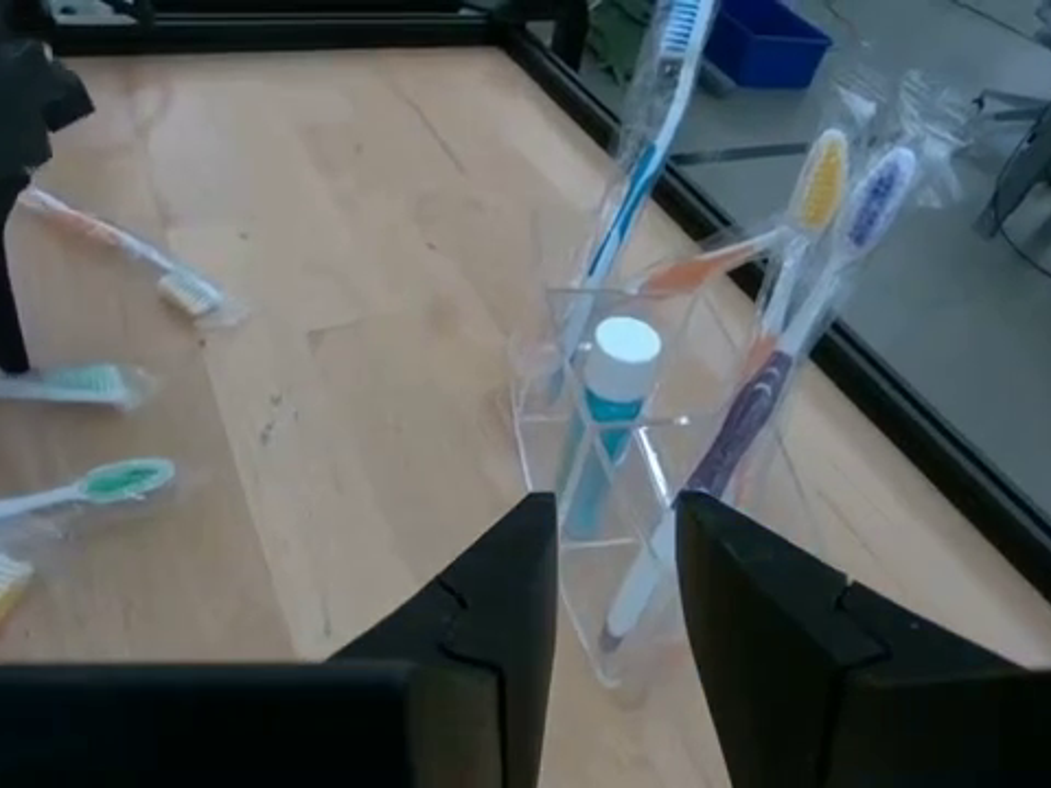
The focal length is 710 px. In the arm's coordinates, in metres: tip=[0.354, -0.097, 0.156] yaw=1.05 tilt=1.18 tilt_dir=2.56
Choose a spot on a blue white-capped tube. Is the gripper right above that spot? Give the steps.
Blue white-capped tube: at (614, 373)
Spot straight below the gripper: below the picture
Gap right in the picture ~ 0.021 m
Gap up in the picture ~ 0.108 m
Picture right, in the arm's axes = (cos(yaw), sin(yaw)) = (cos(1.05), sin(1.05)) = (0.498, 0.867)
Picture up, in the arm's axes = (-sin(yaw), cos(yaw)) = (-0.867, 0.498)
Move = gap right * picture right + gap up * picture up = 0.021 * (0.498, 0.867) + 0.108 * (-0.867, 0.498) = (-0.083, 0.072) m
Goal = tip + move = (0.354, -0.097) + (-0.083, 0.072) = (0.271, -0.025) m
Length of the move = sqrt((-0.083)**2 + 0.072**2) = 0.110 m
Lined up (within 0.02 m)? 0.110 >= 0.02, so no
